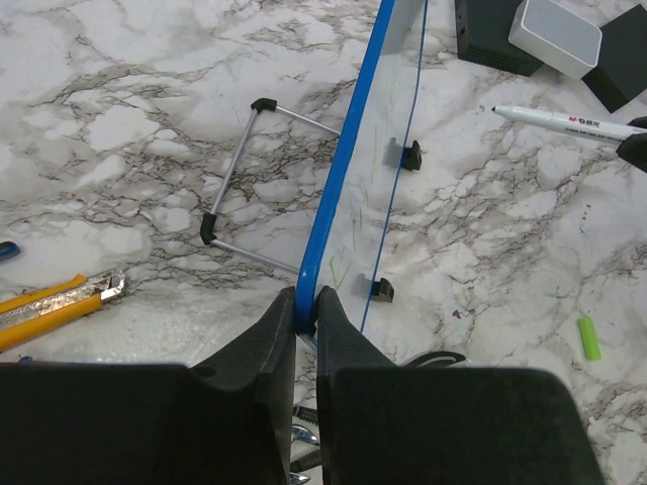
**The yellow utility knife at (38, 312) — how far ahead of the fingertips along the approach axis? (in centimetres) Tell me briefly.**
Close to 6.2 cm.

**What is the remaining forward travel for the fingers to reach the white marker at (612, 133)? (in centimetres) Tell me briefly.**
9.4 cm.

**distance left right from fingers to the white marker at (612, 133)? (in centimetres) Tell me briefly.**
About 15.5 cm to the right, I think.

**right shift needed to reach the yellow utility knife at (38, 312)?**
no

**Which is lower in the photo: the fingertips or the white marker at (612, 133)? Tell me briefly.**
In the photo, the fingertips appear lower than the white marker at (612, 133).

